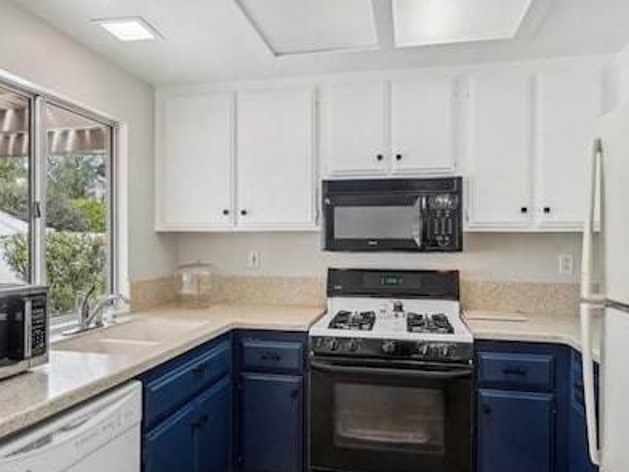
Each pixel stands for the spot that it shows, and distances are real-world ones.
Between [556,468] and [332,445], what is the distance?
1035mm

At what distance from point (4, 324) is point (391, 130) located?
2119 mm

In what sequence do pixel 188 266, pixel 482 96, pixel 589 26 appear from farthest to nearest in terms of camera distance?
pixel 188 266 → pixel 482 96 → pixel 589 26

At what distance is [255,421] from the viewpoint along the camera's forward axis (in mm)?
2422

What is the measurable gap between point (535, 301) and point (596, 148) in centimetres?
167

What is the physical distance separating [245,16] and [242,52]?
1.29 feet

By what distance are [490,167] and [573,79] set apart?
0.61 m

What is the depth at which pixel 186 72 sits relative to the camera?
109 inches

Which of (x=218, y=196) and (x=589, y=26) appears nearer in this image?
(x=589, y=26)

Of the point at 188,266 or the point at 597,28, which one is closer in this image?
the point at 597,28

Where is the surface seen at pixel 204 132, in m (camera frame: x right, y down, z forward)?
(-0.70, -0.65, 2.96)

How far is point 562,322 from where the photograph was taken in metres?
2.51

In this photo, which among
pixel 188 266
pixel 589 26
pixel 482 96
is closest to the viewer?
pixel 589 26

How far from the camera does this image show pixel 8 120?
2.05m

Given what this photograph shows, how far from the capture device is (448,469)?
2169 mm

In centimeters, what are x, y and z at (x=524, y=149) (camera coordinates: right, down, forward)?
(114, -47, 261)

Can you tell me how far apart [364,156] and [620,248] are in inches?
66.4

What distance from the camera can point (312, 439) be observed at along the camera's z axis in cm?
229

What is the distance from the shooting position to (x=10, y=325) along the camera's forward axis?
141cm

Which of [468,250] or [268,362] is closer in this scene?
[268,362]

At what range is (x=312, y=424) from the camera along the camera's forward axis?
2.29 m

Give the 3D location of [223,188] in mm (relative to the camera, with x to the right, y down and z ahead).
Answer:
(-572, -295, 2928)

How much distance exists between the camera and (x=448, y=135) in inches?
105
